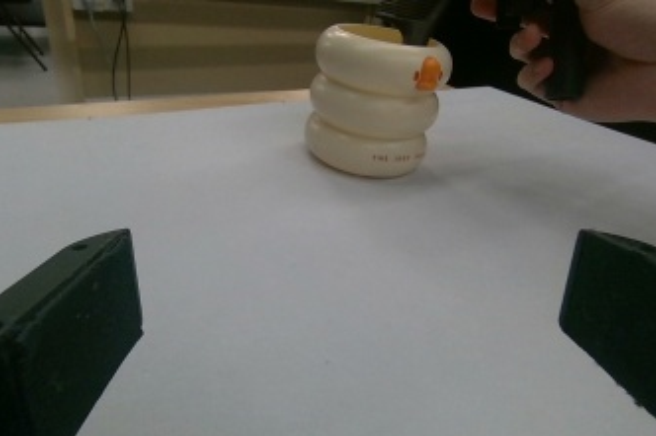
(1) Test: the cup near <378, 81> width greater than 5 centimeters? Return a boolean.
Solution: True
